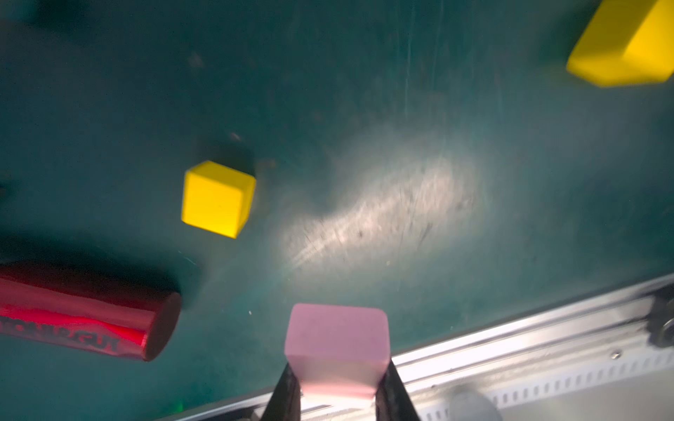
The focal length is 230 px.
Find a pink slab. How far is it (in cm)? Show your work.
Position in the image: (338, 342)
Edge pixels: (285, 352), (389, 359)
Size in pixels = √((389 - 285)² + (359 - 352)²) = 104 px
True size ≈ 3.1 cm
Depth = focal length × true size / size in pixels = 230 × 3.1 / 104 = 6.9 cm
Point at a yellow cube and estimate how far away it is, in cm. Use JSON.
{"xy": [218, 190], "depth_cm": 13.1}
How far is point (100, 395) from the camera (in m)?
0.253
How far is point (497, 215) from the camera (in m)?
0.175
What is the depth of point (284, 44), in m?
0.129
